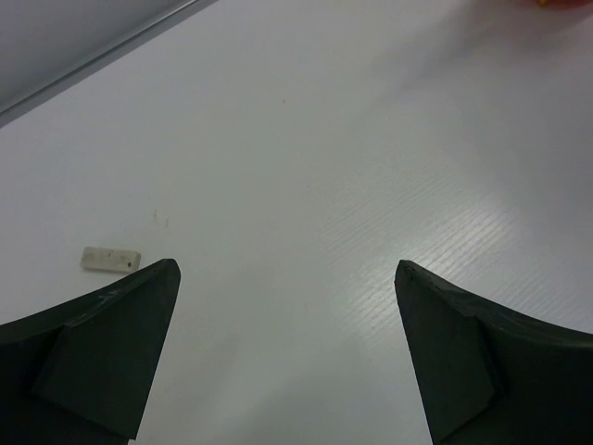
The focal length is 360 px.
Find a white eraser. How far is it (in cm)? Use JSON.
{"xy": [97, 259], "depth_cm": 34.1}
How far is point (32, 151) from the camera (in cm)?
40.4
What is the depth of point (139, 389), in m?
0.116
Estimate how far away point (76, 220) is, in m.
0.368
